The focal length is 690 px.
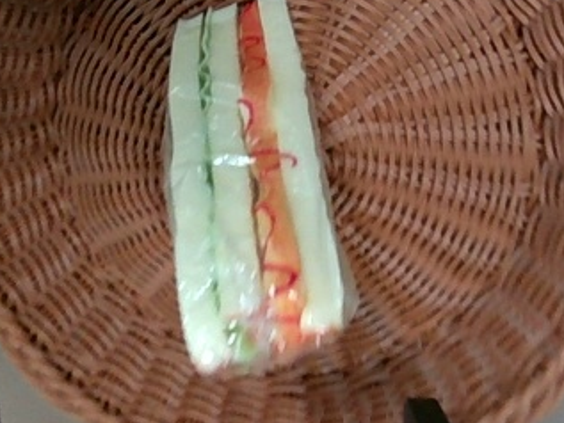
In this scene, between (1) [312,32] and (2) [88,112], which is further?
(2) [88,112]

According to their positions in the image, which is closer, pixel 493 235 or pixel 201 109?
pixel 201 109

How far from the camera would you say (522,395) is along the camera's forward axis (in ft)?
0.89

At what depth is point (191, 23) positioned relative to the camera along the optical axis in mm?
273

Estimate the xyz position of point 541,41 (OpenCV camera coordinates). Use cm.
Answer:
(10.2, -6.7, 26.6)

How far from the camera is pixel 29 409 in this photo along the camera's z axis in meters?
0.38

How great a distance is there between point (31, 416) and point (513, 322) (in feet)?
0.85

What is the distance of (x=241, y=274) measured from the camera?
0.21 m

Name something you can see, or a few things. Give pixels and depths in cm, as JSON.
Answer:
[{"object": "basket", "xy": [554, 64], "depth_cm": 26.6}]

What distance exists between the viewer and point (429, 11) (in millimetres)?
279

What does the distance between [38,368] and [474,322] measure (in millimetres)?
190

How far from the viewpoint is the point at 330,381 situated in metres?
0.32

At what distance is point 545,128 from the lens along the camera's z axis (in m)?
0.28

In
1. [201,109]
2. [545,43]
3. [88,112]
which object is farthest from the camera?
[88,112]

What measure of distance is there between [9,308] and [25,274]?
0.02 m

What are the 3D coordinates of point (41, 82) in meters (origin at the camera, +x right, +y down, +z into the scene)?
(-0.107, -0.058, 0.307)

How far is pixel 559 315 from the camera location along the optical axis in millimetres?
272

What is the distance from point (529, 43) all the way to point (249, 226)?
0.468 ft
